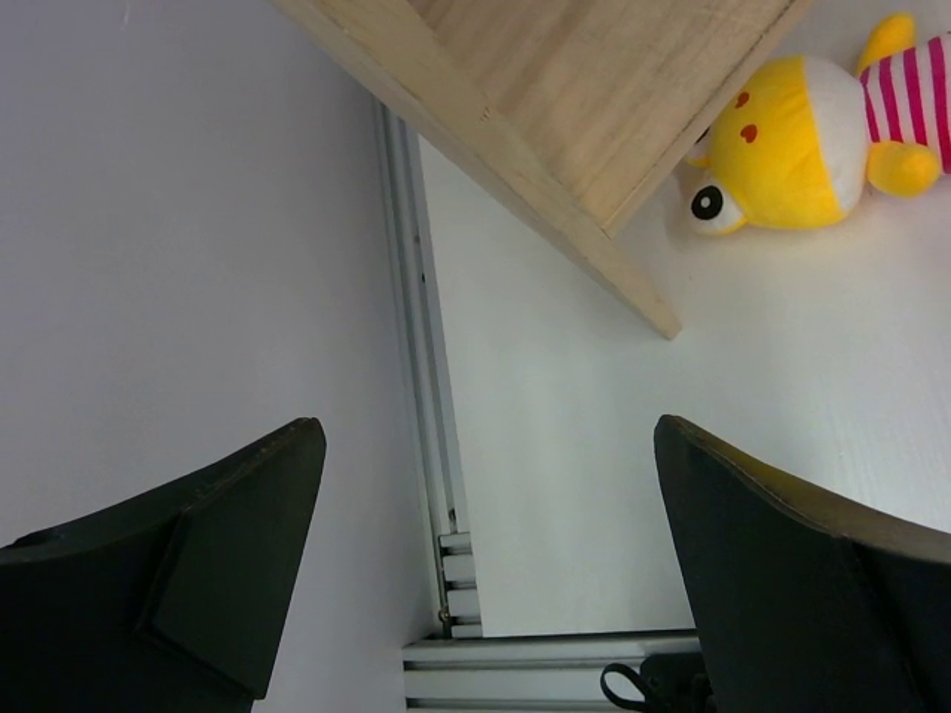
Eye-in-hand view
<question>If the camera image were accidentally flipped horizontally twice, which side of the gripper would the yellow doll be on, right or left?
[a] left
[b] right</question>
<answer>[b] right</answer>
<question>Pushing the yellow doll leftward: does that bring it nearer the image centre?
[a] no
[b] yes</question>
<answer>[b] yes</answer>
